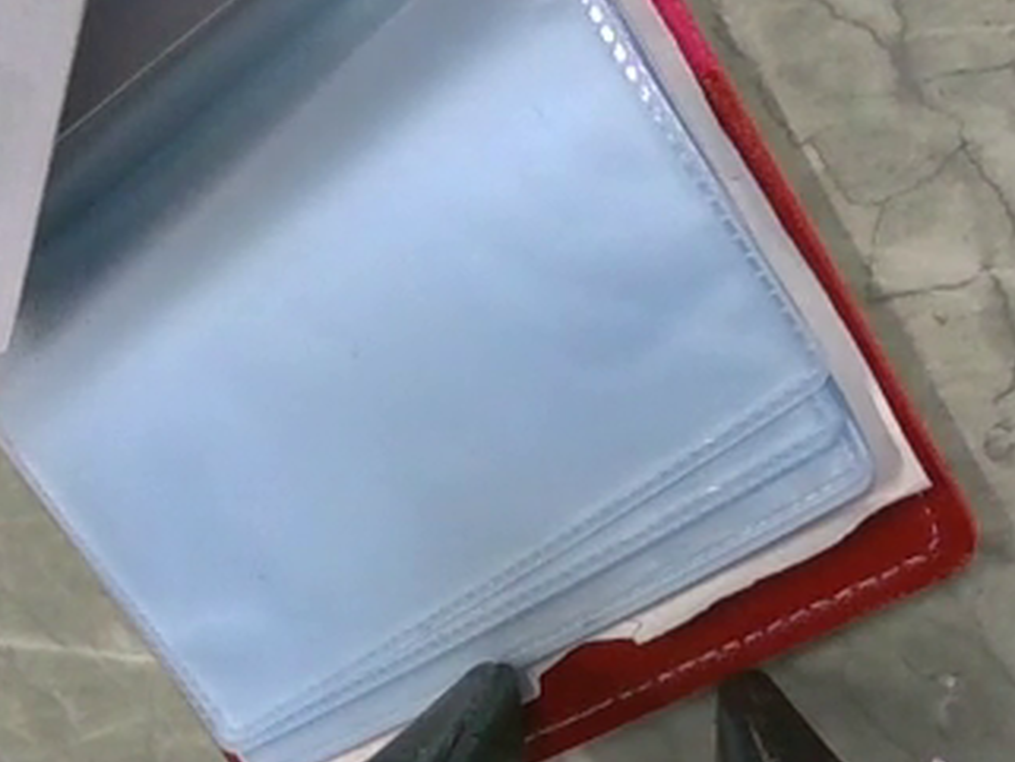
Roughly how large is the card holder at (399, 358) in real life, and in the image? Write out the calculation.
Real size ≈ 7.3 cm
Edge pixels: (198, 45), (555, 635)
Size in pixels = √((555 - 198)² + (635 - 45)²) = 690 px
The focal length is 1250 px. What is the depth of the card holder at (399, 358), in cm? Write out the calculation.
Depth = focal length · real size / size in pixels = 1250 · 7.3 / 690 = 13.2 cm
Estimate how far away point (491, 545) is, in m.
0.139
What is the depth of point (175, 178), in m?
0.134
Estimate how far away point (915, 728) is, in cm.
14.8
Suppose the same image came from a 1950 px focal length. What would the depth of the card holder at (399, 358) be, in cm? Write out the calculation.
Depth = focal length · real size / size in pixels = 1950 · 7.3 / 690 = 20.6 cm
